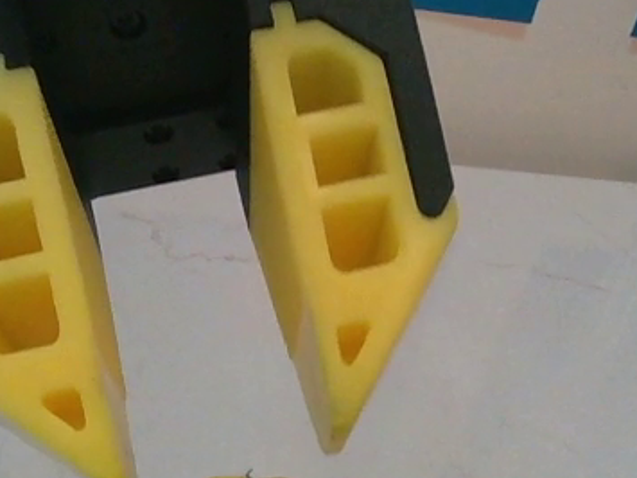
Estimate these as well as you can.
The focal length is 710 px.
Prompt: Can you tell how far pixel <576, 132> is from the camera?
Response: Depth: 79.0 cm.

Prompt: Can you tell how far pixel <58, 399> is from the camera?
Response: Depth: 9.3 cm.

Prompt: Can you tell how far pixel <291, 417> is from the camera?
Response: Depth: 37.4 cm.

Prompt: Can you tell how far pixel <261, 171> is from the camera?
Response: Depth: 12.2 cm.

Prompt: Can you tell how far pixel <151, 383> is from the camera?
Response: Depth: 37.5 cm.

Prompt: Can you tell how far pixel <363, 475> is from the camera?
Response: Depth: 35.0 cm.

